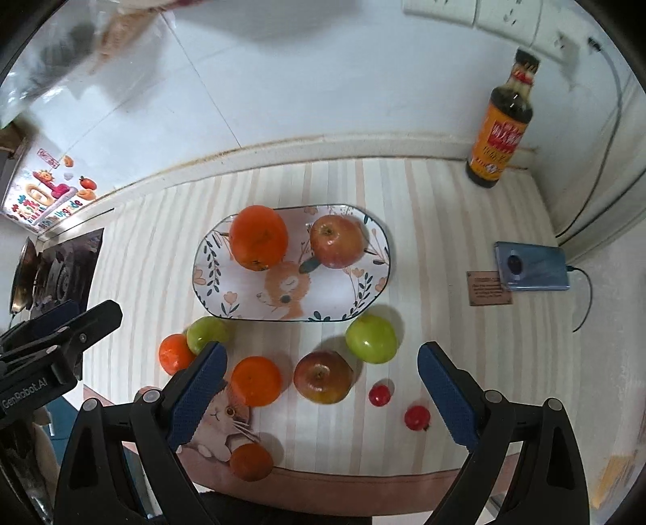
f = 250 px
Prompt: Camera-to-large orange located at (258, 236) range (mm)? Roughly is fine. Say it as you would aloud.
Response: Two hundred seventy-nine millimetres.

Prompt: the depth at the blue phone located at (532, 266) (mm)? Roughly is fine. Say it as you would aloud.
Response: Two hundred seventy-seven millimetres.

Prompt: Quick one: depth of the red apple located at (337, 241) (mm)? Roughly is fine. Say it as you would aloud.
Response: Two hundred seventy-five millimetres.

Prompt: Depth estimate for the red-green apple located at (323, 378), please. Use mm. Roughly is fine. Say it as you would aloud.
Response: Two hundred forty-four millimetres.

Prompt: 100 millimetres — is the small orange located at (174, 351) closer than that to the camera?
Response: Nope.

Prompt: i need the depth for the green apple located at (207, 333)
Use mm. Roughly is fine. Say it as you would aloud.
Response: Two hundred eighty-four millimetres.

